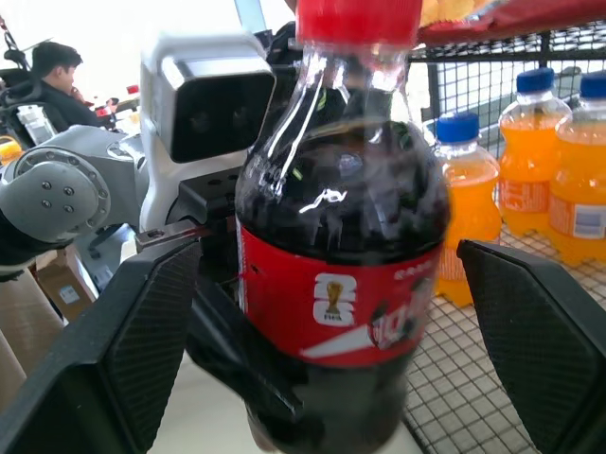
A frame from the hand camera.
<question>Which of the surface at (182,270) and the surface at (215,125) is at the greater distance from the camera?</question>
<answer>the surface at (215,125)</answer>
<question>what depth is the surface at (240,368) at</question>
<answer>9.3 cm</answer>
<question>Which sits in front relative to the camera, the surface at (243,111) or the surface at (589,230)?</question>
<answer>the surface at (243,111)</answer>
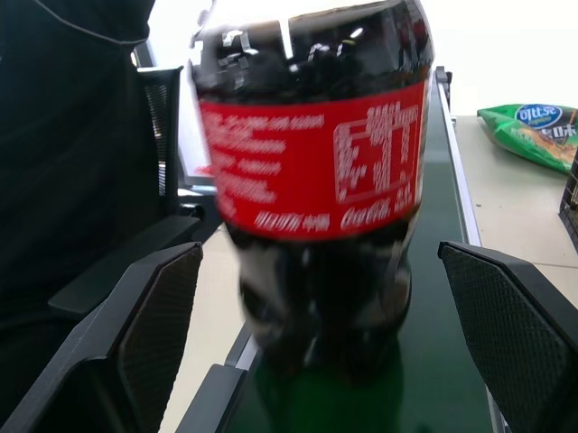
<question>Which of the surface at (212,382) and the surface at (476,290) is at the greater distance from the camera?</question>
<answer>the surface at (212,382)</answer>
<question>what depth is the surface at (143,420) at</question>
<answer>6.3 cm</answer>
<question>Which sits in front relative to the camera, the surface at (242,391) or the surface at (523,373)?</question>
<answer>the surface at (523,373)</answer>
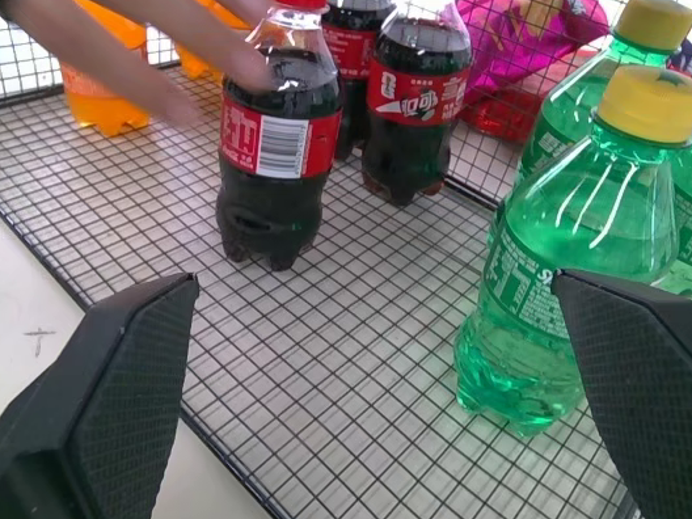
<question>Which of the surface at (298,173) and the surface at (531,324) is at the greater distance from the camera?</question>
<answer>the surface at (298,173)</answer>
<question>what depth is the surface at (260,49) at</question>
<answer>24.1 cm</answer>
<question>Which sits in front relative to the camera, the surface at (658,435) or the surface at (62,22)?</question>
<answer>the surface at (658,435)</answer>
